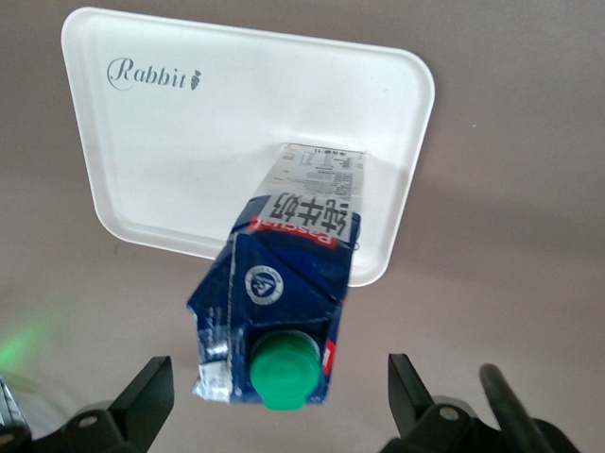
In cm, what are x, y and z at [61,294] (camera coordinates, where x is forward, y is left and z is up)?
(48.7, 32.6, -9.0)

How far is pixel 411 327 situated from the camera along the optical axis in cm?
40.2

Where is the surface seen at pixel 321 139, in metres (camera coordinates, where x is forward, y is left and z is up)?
(0.312, -0.015, 0.076)

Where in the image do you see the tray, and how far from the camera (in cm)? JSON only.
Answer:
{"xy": [189, 142], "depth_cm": 33.8}

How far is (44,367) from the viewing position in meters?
0.585

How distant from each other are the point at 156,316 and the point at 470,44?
17.71 inches

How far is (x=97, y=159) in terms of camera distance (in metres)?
0.365

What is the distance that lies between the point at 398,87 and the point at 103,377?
59.3 cm

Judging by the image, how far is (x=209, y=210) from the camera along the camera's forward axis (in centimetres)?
37.1

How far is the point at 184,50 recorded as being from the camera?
29.9 centimetres

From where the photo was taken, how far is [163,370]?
0.455ft

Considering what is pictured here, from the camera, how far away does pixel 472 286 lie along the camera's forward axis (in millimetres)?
362

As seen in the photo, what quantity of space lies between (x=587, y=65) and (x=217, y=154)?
29.6 cm

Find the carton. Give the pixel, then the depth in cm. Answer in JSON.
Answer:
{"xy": [293, 274], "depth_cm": 16.9}

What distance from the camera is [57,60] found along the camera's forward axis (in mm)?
327

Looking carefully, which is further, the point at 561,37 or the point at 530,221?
the point at 530,221

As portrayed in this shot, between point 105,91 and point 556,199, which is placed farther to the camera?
point 105,91

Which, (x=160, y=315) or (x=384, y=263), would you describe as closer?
(x=384, y=263)

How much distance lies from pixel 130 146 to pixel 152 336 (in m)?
0.268
